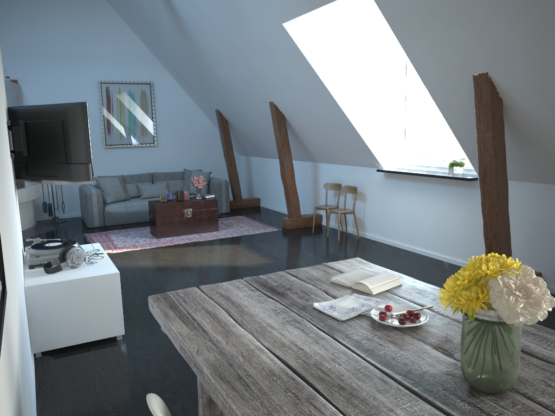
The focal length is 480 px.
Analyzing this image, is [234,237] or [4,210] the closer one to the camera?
[4,210]

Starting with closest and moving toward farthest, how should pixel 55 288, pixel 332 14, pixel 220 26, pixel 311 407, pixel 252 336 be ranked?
pixel 311 407 < pixel 252 336 < pixel 55 288 < pixel 332 14 < pixel 220 26

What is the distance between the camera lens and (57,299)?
325 centimetres

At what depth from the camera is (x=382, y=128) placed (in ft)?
19.5

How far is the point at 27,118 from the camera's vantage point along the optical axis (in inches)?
154

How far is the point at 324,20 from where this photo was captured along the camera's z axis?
5007 mm

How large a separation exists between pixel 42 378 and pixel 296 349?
2.16 m

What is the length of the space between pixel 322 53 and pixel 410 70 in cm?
519

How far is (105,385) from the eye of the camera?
286 cm

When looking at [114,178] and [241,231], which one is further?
[114,178]

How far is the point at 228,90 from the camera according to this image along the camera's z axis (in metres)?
7.67

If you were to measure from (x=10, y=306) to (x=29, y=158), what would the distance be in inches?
106

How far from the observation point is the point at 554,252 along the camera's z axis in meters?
4.15

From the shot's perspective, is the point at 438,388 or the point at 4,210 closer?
the point at 438,388

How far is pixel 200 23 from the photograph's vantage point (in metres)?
6.52

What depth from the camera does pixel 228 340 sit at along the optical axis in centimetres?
162

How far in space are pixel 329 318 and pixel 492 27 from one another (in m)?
2.60

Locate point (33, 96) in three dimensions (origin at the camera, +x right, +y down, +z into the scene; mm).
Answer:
(-4130, -1888, 8148)

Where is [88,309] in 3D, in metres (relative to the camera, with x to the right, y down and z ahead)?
(-1.32, 0.71, 3.35)

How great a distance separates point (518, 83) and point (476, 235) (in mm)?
1811

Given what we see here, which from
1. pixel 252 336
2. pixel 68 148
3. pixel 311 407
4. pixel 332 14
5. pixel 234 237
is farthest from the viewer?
pixel 234 237

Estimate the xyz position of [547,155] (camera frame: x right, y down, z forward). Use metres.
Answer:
(2.18, -0.42, 3.89)

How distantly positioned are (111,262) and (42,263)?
0.50 metres
